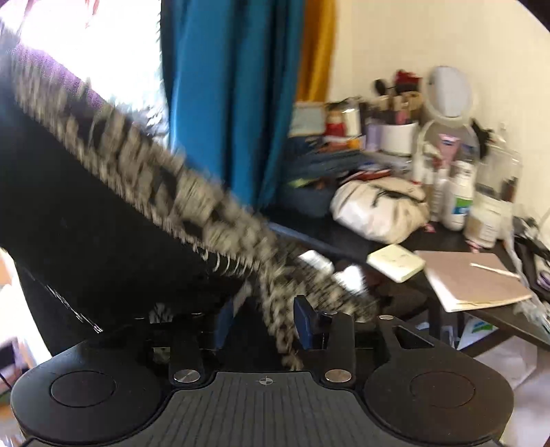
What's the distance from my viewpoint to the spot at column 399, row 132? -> 25 inches or so.
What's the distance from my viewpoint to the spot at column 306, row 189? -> 25 inches or so.
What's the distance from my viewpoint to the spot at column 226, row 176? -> 23 inches or so.
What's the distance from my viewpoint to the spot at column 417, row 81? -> 23 inches or so.
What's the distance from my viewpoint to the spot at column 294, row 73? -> 19 inches or so.
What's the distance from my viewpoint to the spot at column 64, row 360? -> 2 inches or so.
